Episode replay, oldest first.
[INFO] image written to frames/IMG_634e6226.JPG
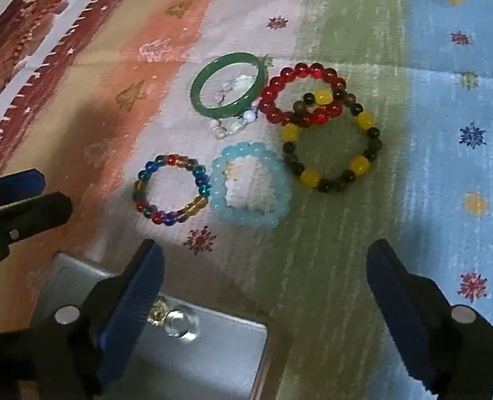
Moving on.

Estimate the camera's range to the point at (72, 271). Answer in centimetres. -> 19.9
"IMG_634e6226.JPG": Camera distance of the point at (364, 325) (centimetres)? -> 19.9
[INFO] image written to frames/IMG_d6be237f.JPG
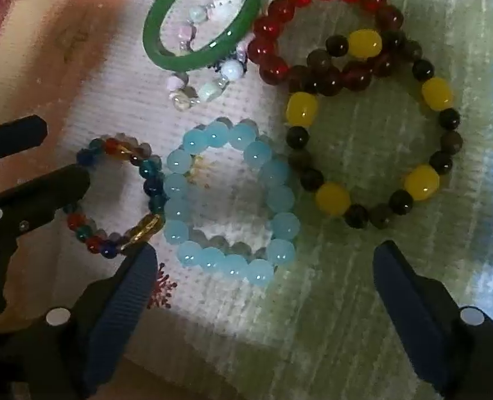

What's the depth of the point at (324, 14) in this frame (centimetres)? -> 14.9
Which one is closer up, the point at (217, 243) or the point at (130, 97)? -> point at (217, 243)
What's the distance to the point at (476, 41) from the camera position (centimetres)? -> 12.3
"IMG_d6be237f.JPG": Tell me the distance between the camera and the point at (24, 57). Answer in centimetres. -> 22.0
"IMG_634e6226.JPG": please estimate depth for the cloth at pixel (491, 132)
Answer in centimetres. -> 22.0
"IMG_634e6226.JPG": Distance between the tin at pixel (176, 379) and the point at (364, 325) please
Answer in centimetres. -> 12.9
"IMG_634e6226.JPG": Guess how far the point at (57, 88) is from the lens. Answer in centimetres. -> 38.0
